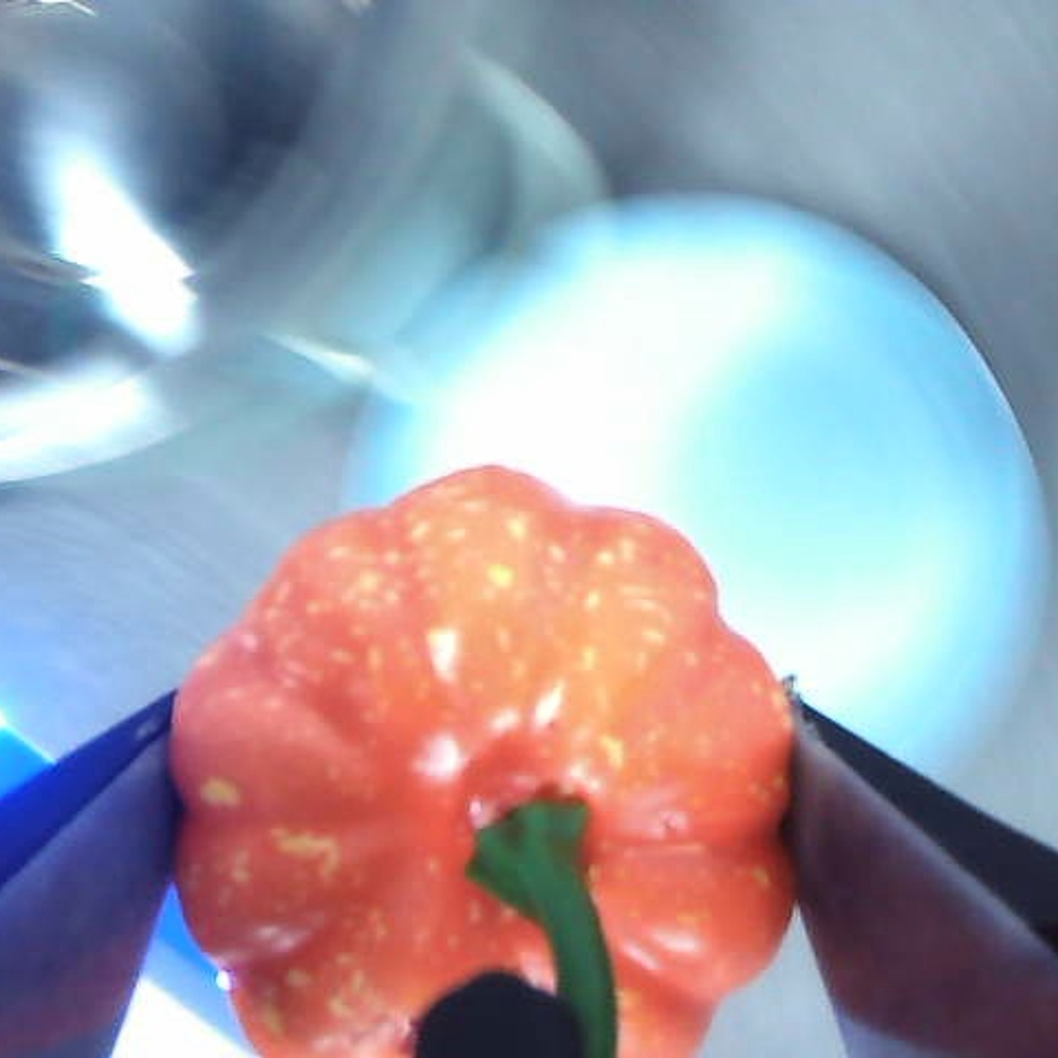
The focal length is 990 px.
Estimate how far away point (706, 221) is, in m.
0.32
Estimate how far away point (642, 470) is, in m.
0.32
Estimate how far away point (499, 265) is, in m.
0.32
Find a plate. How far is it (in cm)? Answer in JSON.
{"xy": [752, 488], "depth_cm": 32.2}
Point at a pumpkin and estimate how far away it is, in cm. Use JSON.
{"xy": [488, 752], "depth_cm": 10.2}
